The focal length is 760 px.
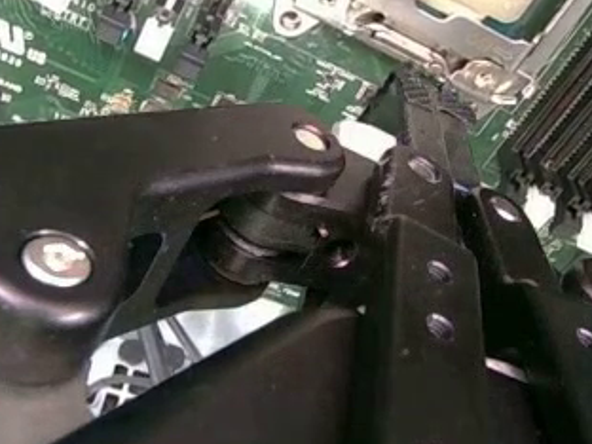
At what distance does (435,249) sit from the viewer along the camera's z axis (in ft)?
0.318

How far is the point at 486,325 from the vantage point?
10.5 cm

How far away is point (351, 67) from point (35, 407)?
15.0 centimetres

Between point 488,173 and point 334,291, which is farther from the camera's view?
point 488,173

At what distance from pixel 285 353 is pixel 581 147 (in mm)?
162

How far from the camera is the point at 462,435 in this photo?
0.228 feet

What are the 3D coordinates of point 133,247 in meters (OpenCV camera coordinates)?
(-0.020, 0.003, 0.096)

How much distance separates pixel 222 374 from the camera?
0.240 ft

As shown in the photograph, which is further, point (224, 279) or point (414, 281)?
point (224, 279)

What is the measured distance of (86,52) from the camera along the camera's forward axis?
0.205m

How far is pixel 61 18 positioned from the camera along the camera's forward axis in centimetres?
19.9

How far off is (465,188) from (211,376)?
2.85 inches

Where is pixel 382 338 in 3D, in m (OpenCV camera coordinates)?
(0.009, 0.012, 0.078)

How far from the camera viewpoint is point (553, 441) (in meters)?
0.081

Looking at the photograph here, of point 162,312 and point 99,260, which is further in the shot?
point 162,312

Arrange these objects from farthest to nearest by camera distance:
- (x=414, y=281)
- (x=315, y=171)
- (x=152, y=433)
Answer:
1. (x=315, y=171)
2. (x=414, y=281)
3. (x=152, y=433)

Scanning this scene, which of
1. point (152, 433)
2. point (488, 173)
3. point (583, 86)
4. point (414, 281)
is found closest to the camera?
point (152, 433)

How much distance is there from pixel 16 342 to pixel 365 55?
5.89 inches

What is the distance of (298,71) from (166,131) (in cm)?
11.2

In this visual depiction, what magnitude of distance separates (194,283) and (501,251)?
0.148 feet

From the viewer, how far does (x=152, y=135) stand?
9.6 cm

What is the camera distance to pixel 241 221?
0.109 meters

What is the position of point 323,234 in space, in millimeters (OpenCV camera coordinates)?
(4, 2, 114)
